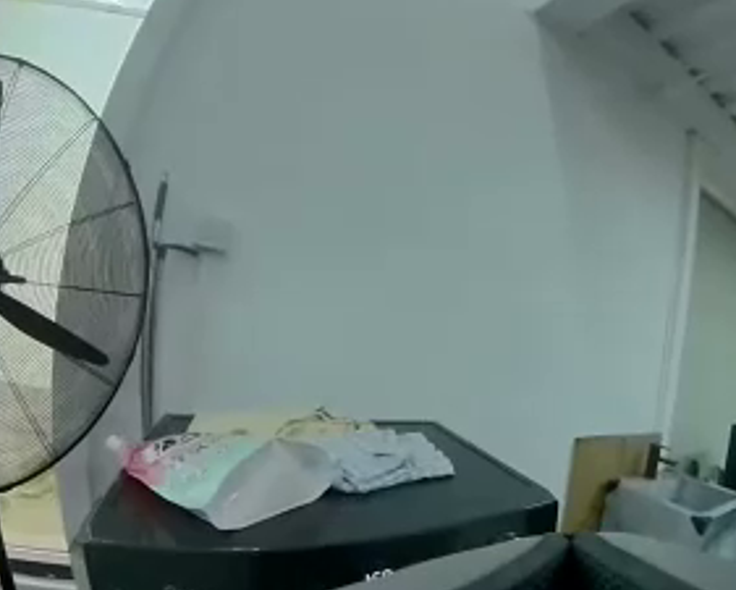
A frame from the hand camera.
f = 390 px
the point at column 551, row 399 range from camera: 137 centimetres
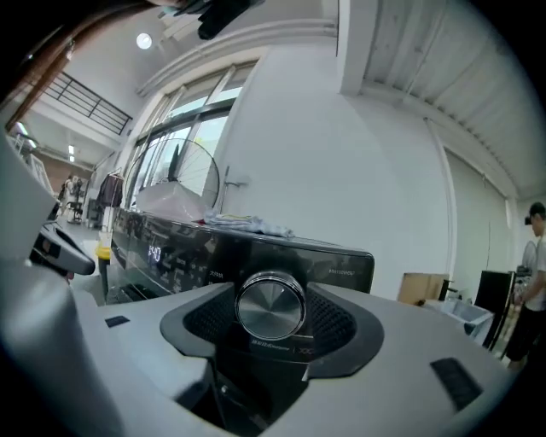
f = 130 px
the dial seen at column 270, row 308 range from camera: 10 centimetres
